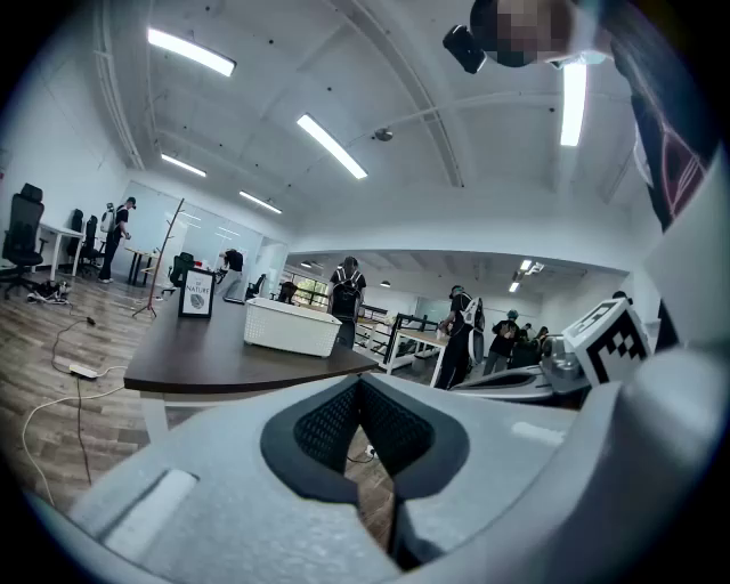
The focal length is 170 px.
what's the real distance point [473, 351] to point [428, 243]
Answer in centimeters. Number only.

191.9

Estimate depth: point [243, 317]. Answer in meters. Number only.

0.834

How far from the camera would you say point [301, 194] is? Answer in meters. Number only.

4.462

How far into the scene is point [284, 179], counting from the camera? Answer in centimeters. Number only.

393.3

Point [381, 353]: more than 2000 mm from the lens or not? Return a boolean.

true

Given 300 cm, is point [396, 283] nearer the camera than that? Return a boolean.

false

